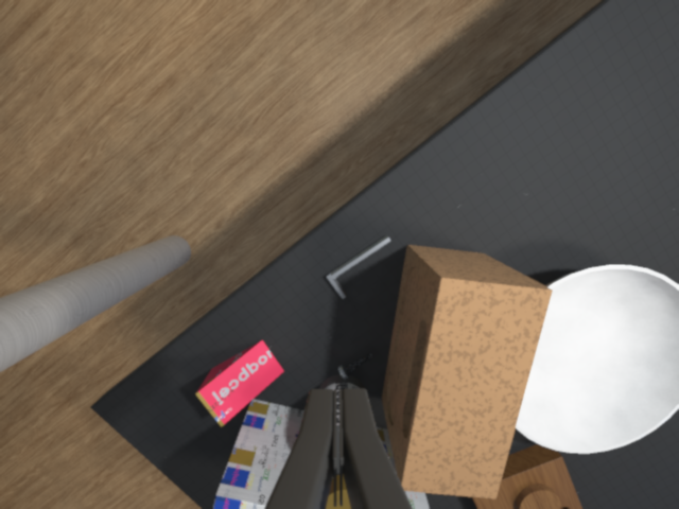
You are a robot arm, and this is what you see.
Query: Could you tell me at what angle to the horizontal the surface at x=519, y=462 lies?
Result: 90°
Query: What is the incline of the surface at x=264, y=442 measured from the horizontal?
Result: 90°
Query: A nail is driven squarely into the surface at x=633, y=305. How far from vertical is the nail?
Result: 37°
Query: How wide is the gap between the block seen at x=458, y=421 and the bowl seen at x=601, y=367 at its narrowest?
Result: 0.4 inches
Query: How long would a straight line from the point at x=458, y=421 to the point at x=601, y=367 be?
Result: 8.6 inches
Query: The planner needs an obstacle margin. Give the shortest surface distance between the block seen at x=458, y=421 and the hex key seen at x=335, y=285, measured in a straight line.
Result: 0.7 inches
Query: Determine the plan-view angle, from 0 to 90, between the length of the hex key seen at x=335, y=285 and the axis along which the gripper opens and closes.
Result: 34°
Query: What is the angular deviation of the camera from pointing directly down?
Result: 13°
